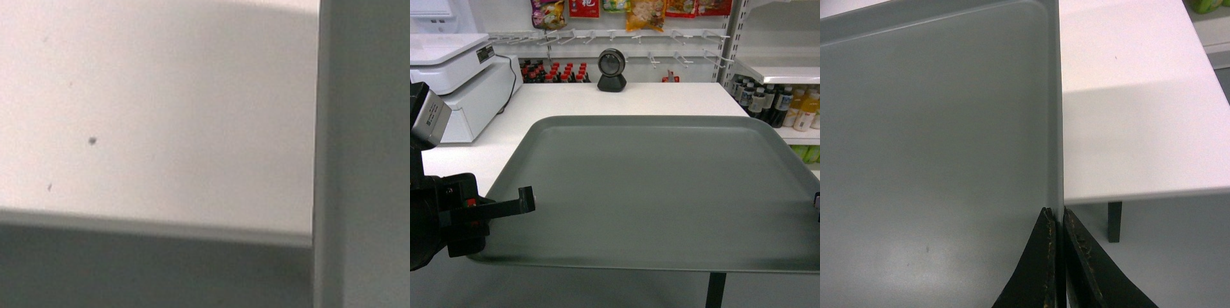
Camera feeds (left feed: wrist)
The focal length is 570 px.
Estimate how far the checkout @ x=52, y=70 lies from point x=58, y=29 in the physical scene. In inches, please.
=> Straight line: 1.0 inches.
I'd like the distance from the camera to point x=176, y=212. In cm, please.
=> It's about 27.6 centimeters away.
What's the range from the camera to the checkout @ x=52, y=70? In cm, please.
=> Looks like 30.5 centimeters.
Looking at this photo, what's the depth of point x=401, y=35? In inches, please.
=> The depth is 5.0 inches.
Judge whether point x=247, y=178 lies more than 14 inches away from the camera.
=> No.
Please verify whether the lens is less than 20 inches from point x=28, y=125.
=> Yes.
